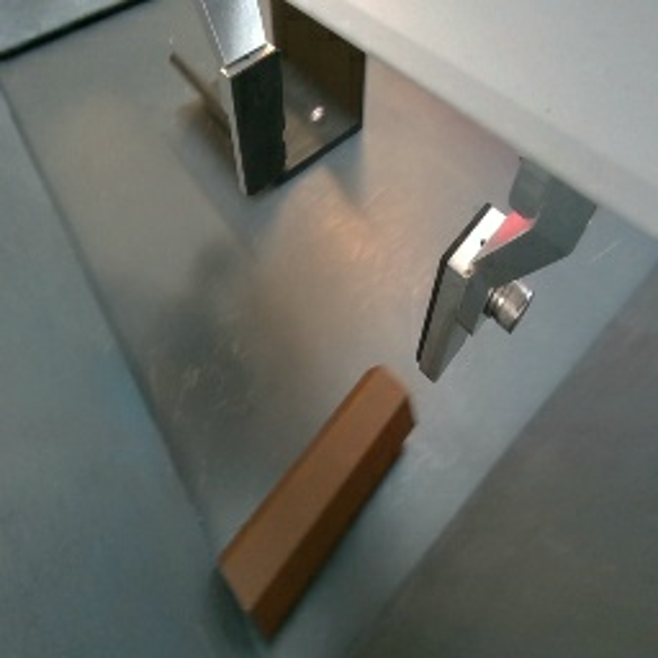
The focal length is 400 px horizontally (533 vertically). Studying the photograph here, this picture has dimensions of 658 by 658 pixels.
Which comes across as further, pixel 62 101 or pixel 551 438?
pixel 62 101

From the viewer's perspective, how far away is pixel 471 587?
15.2 centimetres

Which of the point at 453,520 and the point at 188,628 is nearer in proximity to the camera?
the point at 188,628

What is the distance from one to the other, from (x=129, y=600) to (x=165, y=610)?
0.044 feet

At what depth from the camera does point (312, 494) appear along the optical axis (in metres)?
0.171

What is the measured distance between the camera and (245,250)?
27.4cm

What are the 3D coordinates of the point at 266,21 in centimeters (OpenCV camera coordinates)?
(-5.8, -24.1, 41.6)

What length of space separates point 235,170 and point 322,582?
0.757ft

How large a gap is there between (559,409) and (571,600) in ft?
0.295

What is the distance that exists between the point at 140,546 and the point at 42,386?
7.4cm

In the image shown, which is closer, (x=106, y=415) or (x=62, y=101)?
(x=106, y=415)

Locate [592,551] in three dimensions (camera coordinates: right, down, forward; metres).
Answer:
(0.092, 0.057, 0.136)

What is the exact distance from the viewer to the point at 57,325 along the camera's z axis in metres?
0.211

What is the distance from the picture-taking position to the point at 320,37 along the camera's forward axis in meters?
0.318

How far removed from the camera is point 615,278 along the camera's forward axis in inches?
10.09

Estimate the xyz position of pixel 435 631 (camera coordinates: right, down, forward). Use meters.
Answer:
(0.042, 0.084, 0.147)

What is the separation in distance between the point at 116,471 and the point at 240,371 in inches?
3.02

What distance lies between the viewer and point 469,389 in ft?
0.734

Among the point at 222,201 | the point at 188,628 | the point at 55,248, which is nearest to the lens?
the point at 188,628

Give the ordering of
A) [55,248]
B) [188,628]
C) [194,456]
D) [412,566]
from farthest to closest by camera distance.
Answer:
1. [55,248]
2. [194,456]
3. [412,566]
4. [188,628]

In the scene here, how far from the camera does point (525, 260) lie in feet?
0.308

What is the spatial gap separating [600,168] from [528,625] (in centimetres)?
11.7

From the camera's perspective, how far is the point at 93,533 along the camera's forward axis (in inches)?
6.02
